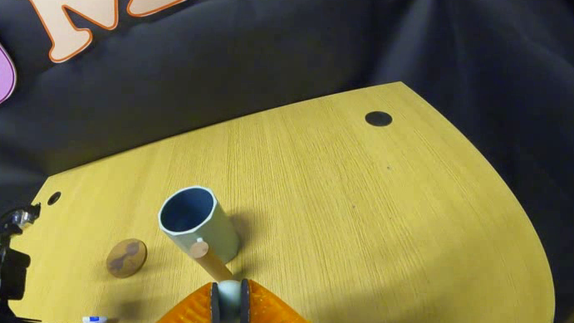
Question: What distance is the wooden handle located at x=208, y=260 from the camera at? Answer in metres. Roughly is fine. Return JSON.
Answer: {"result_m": 0.24}

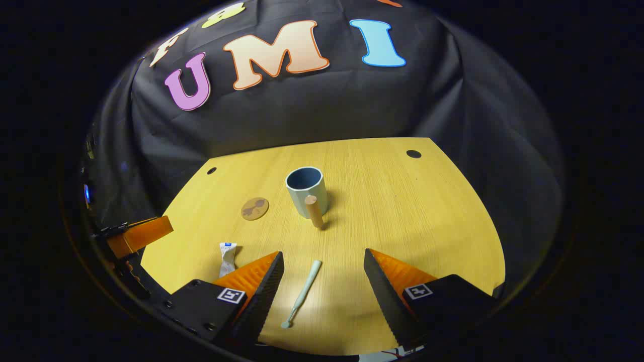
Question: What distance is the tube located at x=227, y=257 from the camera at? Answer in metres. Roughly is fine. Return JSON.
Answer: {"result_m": 0.27}

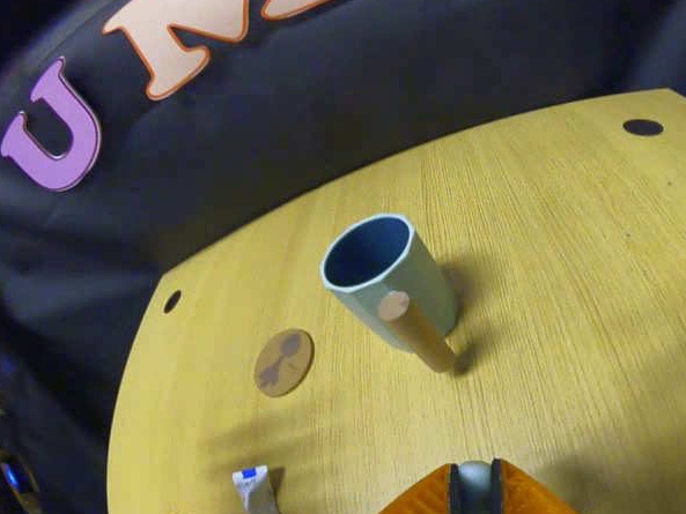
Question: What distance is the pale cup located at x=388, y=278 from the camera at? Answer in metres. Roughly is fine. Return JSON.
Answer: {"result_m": 0.24}

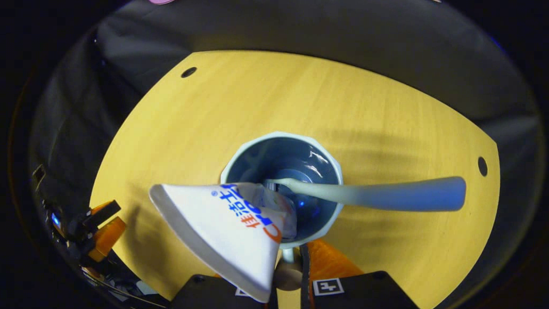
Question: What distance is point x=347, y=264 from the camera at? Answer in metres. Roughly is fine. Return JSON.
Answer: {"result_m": 0.07}

